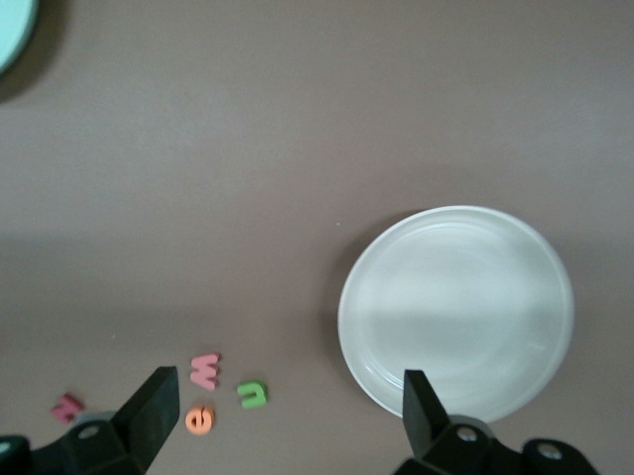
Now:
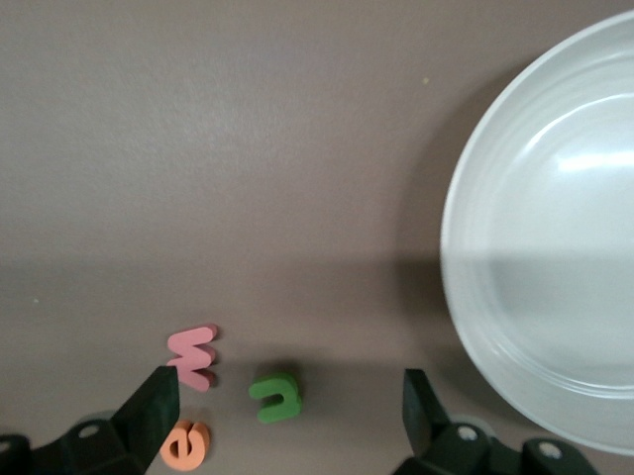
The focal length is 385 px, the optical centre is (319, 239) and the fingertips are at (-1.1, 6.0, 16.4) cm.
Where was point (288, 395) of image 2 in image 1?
[259, 393]
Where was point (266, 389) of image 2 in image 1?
[247, 389]
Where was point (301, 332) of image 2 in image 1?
[267, 357]
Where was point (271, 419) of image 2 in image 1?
[249, 406]
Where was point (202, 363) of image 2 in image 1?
[211, 374]
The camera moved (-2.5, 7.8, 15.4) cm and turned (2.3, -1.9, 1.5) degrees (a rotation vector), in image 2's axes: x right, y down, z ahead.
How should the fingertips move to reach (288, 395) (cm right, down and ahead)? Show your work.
Same point in image 1: (259, 393)
Lens distortion: small
Corrected for the turn = (259, 393) rotated by (-2.3, 1.9, -1.5) degrees = (275, 412)
Parallax in y = 412 - 395 = 17 px
Pixels from centre = 412 - 239 = 173 px
Depth = (focal length * move down - pixels from centre * move ahead) / parallax = (385 * 7.8 - 173 * 15.4) / 17 = (3003 - 2664.2) / 17 = 338.8 / 17 = 19.9 cm
Right of the camera = (x - centre x) * depth / focal length = (288 - 319) * 19.9 / 385 = -1.6 cm
Down from the camera = (y - centre y) * depth / focal length = (395 - 239) * 19.9 / 385 = 8.1 cm
From the fingertips = (right, down, depth) - fingertips = (-1.6, 8.1, 19.9) - (-1.1, 6.0, 16.4) = (-0.5, 2.1, 3.5) cm
Would closing now pinch that exact spot? no
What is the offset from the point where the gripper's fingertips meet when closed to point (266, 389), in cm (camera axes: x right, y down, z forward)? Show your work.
Same point in image 1: (247, 389)
Lens distortion: small
Corrected for the turn = (247, 389) rotated by (-2.3, 1.9, -1.5) degrees = (263, 408)
Parallax in y = 408 - 389 = 19 px
Pixels from centre = 408 - 239 = 169 px
Depth = (focal length * move down - pixels from centre * move ahead) / parallax = (385 * 7.8 - 169 * 15.4) / 19 = (3003 - 2602.6) / 19 = 400.4 / 19 = 21.1 cm
Right of the camera = (x - centre x) * depth / focal length = (266 - 319) * 21.1 / 385 = -2.9 cm
Down from the camera = (y - centre y) * depth / focal length = (389 - 239) * 21.1 / 385 = 8.2 cm
From the fingertips = (right, down, depth) - fingertips = (-2.9, 8.2, 21.1) - (-1.1, 6.0, 16.4) = (-1.8, 2.2, 4.7) cm
Would closing now pinch that exact spot? no
